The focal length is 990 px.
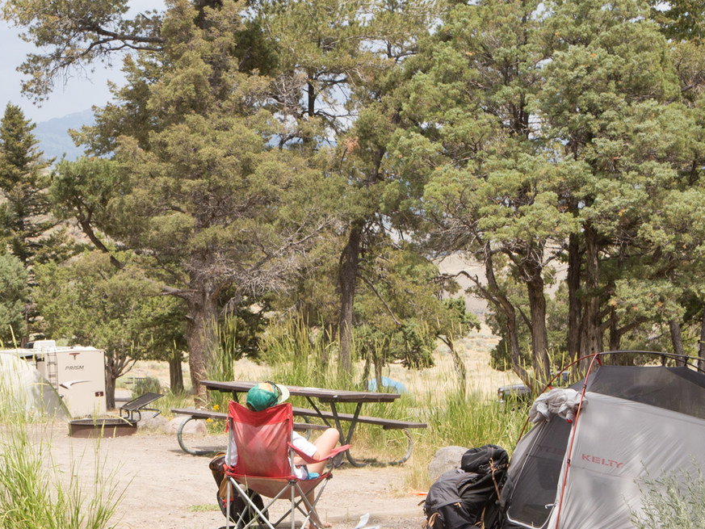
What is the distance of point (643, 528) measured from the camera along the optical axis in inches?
151

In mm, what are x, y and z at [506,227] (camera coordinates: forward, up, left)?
(18809, 667, -2806)

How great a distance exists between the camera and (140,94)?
79.5 ft

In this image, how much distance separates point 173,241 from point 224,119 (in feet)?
9.14

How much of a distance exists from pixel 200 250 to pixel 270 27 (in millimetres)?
7171

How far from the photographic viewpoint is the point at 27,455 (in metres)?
5.62

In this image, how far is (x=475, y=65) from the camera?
2178 cm

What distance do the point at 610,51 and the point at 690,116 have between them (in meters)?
1.98

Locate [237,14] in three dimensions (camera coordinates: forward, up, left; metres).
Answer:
(21.99, 5.49, 2.54)

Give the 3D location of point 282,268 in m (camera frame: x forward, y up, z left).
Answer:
(19.90, -0.08, 1.42)

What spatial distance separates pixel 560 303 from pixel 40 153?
26.9 metres

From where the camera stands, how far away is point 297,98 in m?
23.9

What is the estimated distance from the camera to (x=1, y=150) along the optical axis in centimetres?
4594

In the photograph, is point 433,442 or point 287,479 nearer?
point 287,479

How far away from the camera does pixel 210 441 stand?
12.8m

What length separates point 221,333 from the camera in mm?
18265

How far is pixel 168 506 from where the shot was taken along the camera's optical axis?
26.9ft

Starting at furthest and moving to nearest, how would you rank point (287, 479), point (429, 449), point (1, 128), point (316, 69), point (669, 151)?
point (1, 128)
point (316, 69)
point (669, 151)
point (429, 449)
point (287, 479)

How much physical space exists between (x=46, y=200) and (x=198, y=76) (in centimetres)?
2377

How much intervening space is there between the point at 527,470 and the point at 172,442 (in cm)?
692

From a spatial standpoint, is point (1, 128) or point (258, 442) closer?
point (258, 442)

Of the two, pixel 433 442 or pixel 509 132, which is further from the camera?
pixel 509 132

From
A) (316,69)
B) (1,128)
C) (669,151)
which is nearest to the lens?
(669,151)
